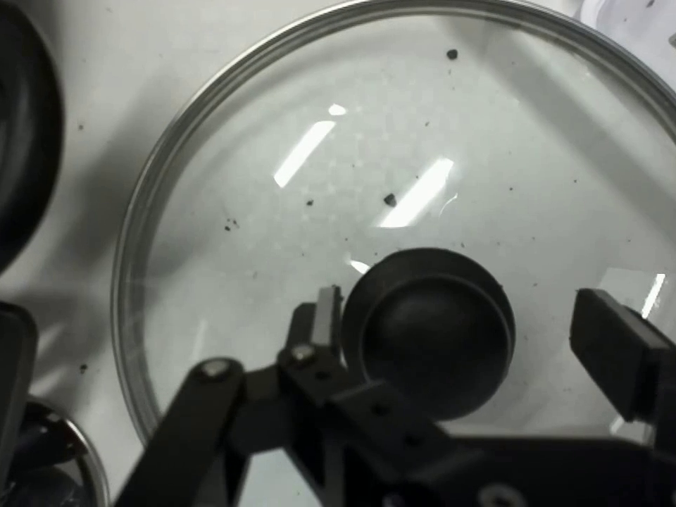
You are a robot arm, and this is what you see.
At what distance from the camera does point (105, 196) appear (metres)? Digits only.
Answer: 0.233
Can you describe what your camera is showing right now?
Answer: I'm looking down at a round glass lid with a metal rim and a round black knob, resting on a pale surface. Parts of my dark gripper reach in from the bottom and right, and a few dark objects are partly visible along the left edge. Bright reflections and small dark specks show on the glass.
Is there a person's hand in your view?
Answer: No, there isn't.
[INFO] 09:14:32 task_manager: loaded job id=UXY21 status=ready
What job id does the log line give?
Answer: The job id is UXY21.
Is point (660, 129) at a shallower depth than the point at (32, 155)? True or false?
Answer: false
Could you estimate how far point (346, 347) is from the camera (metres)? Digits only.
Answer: 0.177
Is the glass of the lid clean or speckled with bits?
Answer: Speckled with dark bits
